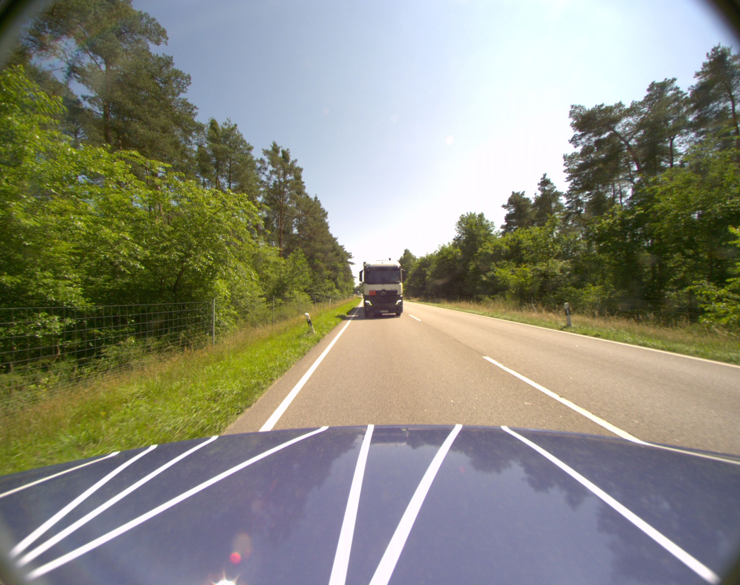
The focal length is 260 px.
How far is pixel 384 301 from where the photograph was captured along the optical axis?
57.0 ft

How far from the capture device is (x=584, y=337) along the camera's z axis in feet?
27.6

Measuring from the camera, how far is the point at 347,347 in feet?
26.6

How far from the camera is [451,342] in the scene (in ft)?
27.3

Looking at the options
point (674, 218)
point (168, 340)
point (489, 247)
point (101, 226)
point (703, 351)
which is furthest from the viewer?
point (489, 247)

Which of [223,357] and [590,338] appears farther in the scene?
[590,338]

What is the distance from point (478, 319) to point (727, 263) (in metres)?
15.1

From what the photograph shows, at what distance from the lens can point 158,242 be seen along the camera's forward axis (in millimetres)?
10178

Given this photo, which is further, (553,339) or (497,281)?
(497,281)

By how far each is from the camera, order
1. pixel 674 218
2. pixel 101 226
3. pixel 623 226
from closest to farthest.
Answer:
pixel 101 226, pixel 674 218, pixel 623 226

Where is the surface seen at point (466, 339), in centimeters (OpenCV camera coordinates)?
(324, 148, 884)

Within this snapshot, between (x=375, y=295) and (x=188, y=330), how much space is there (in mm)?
10407

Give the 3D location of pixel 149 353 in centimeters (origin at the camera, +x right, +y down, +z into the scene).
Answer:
(-714, 185, 835)

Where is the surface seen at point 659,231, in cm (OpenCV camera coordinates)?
(1777, -392, 1604)

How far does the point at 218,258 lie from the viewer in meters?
9.53

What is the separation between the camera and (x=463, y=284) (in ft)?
152

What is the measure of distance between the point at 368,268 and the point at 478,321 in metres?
7.09

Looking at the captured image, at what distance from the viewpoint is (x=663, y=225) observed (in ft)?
53.6

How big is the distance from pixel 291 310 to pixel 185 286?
34.8 ft

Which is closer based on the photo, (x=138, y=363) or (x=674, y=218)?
(x=138, y=363)

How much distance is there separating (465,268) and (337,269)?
24.8 metres

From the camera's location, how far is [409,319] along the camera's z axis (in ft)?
50.9

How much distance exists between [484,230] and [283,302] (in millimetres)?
28628
